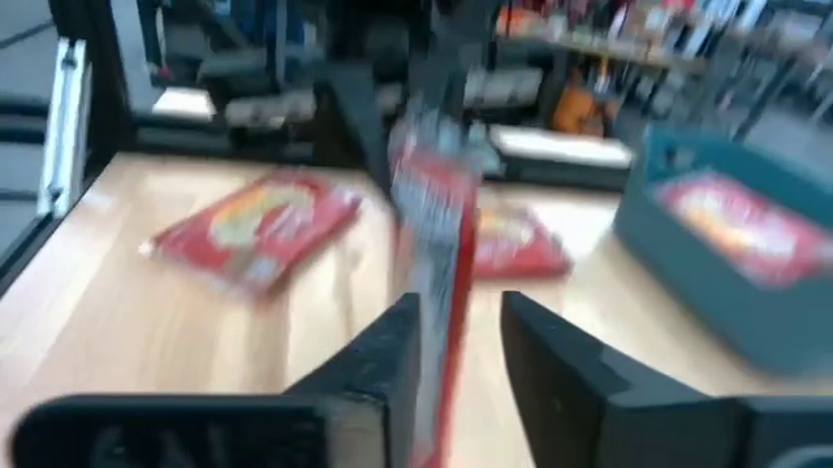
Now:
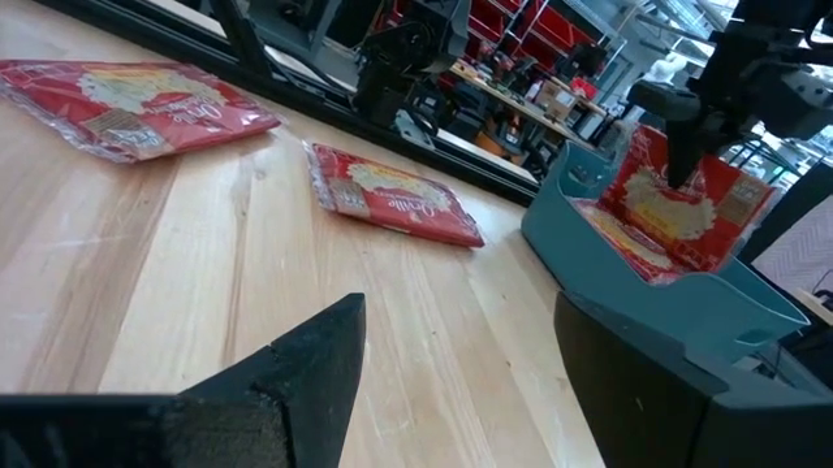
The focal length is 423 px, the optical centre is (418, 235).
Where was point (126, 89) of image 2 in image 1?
[241, 222]
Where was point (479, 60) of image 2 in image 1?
[548, 11]
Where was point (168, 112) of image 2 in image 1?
[273, 233]
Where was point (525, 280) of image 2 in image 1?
[624, 292]
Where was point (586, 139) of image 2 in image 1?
[693, 58]
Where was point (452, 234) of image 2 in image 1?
[536, 269]
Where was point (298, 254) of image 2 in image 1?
hidden
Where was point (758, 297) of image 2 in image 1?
out of view
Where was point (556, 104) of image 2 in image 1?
[646, 33]
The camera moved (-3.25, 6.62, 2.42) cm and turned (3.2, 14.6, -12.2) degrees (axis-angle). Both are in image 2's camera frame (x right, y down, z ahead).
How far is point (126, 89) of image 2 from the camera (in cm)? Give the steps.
Same point in image 1: (241, 222)
Lens distortion: small
With the camera's turn undone = (241, 222) rotated by (-3.2, -14.6, 12.2) degrees = (103, 190)
Parallax in y = 190 - 89 = 101 px
Pixels from centre = 190 - 235 = -45 px
Depth = (focal length * move down - pixels from centre * move ahead) / parallax = (423 * 6.62 - (-45) * 2.42) / 101 = (2800.26 - (-108.9)) / 101 = 2909.16 / 101 = 28.8 cm
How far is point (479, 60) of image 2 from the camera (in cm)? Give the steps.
Same point in image 1: (548, 11)
Lens distortion: small
With the camera's turn undone = (548, 11) rotated by (-3.2, -14.6, 12.2) degrees = (473, 70)
Parallax in y = 70 - 60 = 10 px
Pixels from centre = 70 - 235 = -165 px
Depth = (focal length * move down - pixels from centre * move ahead) / parallax = (423 * 6.62 - (-165) * 2.42) / 10 = (2800.26 - (-399.3)) / 10 = 3199.56 / 10 = 320.0 cm
